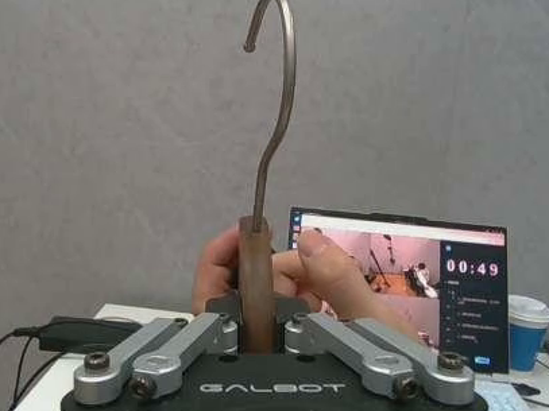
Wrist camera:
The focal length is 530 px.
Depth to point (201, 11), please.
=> 99.1 cm or so.
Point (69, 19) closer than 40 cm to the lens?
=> no
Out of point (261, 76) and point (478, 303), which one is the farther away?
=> That would be point (261, 76).
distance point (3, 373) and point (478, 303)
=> Around 96.6 cm.
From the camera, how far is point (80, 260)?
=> Depth: 107.2 cm.
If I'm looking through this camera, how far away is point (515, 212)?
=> It's 106.4 cm away.
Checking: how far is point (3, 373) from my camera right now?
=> Somewhere near 111.2 cm.
